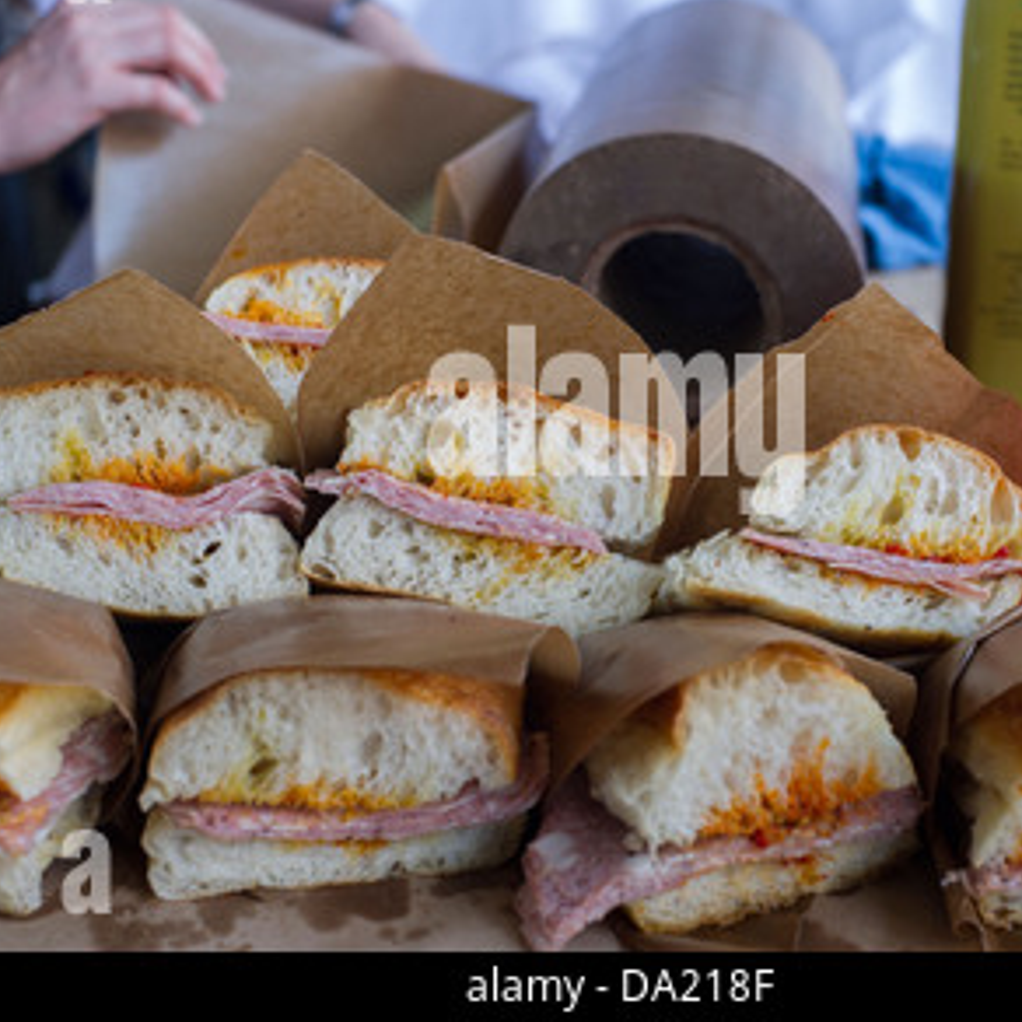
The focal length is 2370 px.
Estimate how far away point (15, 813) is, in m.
0.62
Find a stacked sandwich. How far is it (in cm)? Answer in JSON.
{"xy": [344, 747], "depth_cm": 64.3}
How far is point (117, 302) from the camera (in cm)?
68.5
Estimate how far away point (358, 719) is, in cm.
64.2
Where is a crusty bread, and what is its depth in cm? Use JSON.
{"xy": [880, 519], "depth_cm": 69.3}
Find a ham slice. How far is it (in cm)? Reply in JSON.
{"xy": [624, 876], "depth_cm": 62.9}
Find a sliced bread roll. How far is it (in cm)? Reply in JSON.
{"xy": [726, 803], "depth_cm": 64.1}
